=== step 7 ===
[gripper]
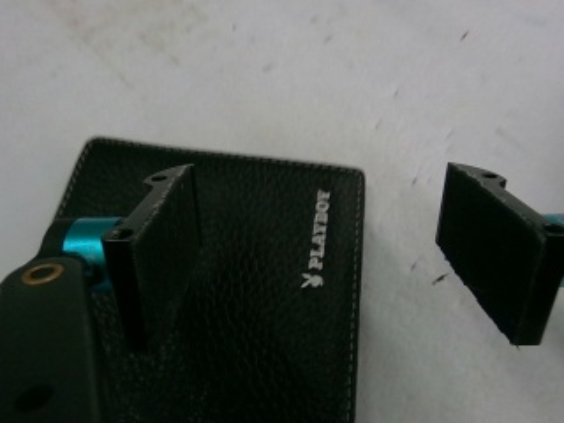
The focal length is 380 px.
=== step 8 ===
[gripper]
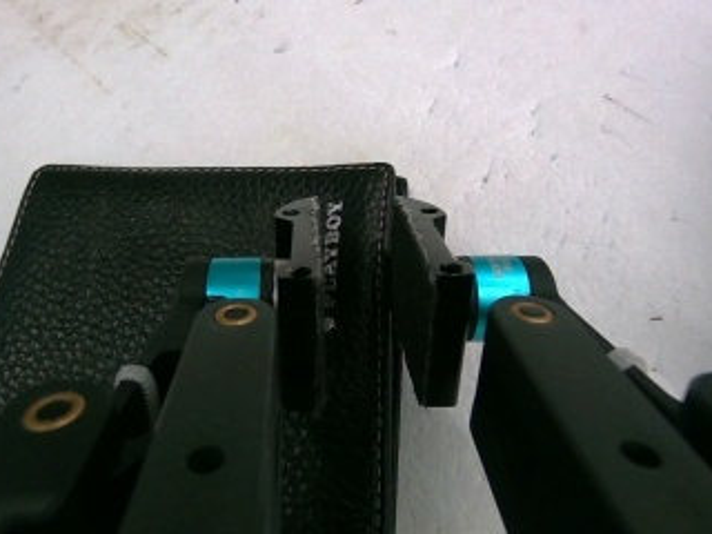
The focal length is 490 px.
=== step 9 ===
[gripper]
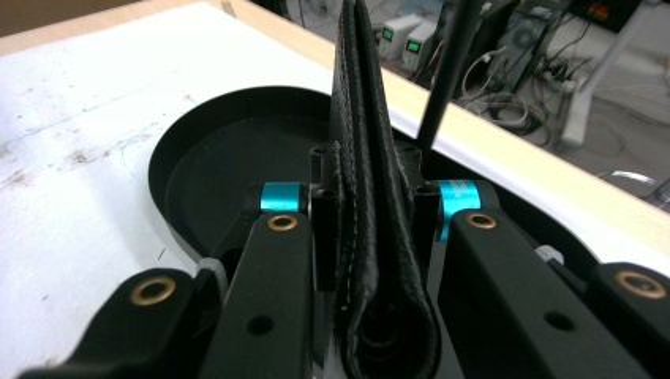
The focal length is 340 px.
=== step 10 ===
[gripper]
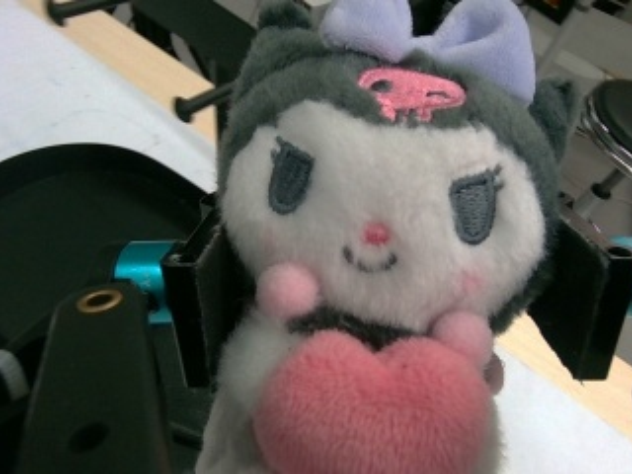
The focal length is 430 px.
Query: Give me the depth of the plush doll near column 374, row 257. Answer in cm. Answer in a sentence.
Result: The estimated depth of the plush doll near column 374, row 257 from the camera is 7.2cm.
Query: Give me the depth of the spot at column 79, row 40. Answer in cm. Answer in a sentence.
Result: The depth of the spot at column 79, row 40 is 44.6cm.
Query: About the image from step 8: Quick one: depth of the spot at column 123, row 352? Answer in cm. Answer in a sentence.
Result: Relative to the camera, the spot at column 123, row 352 sits at a depth of 9.8cm.
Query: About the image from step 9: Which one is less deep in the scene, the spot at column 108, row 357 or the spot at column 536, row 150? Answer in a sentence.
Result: Between the spot at column 108, row 357 and the spot at column 536, row 150, the one closer to the camera is the spot at column 108, row 357.
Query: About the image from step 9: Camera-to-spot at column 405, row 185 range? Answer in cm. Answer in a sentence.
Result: The estimated depth of the spot at column 405, row 185 from the camera is 8.5cm.
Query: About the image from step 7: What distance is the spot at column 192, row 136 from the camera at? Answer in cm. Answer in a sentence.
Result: The camera is separated from the spot at column 192, row 136 by 15.2cm.
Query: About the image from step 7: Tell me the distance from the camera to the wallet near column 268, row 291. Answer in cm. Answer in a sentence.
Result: The photo places the wallet near column 268, row 291 at a depth of 11.9cm.
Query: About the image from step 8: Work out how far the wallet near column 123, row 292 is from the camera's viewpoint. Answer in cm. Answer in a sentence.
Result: The camera's distance to the wallet near column 123, row 292 comes out to 10.3cm.
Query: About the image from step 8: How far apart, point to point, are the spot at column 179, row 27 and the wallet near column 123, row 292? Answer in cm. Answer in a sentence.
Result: As the crow flies, the spot at column 179, row 27 to the wallet near column 123, row 292 is 10.8cm.
